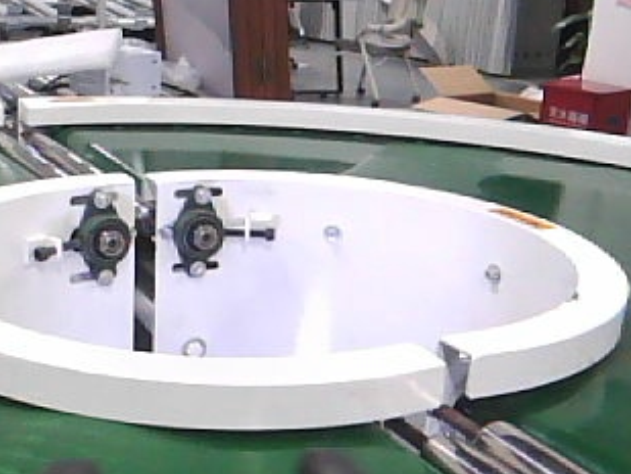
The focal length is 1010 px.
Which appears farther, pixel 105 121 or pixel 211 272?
pixel 105 121

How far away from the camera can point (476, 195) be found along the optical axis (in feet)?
4.367

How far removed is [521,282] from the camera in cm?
100.2

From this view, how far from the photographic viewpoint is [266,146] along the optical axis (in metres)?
1.561

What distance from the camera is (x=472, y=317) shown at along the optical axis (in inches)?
42.00

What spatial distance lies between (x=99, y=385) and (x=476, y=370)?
251 millimetres

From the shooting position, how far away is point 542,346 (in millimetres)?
718

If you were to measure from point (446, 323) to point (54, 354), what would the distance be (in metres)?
0.552

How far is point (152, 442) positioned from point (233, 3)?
1.572m

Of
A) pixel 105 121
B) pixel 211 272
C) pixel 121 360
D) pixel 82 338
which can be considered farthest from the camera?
pixel 105 121

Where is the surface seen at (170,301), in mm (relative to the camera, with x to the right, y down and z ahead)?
(-166, 74, 1148)

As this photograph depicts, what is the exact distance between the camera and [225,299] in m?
1.171

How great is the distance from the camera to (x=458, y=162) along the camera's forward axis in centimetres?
151.2

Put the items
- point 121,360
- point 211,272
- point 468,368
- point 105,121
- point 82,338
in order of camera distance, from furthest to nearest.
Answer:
point 105,121, point 211,272, point 82,338, point 468,368, point 121,360

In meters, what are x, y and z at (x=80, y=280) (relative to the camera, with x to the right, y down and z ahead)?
(-0.253, 0.047, 1.070)

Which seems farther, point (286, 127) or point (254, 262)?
point (286, 127)

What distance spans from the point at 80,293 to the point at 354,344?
0.315 meters

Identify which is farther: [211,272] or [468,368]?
[211,272]

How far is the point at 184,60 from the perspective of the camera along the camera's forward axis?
231.0 cm

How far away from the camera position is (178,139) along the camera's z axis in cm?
154.5

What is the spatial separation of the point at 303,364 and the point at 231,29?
153.1 cm

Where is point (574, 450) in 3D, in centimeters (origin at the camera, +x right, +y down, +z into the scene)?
(16.3, 13.6, 66.6)

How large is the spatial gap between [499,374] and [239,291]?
516 mm
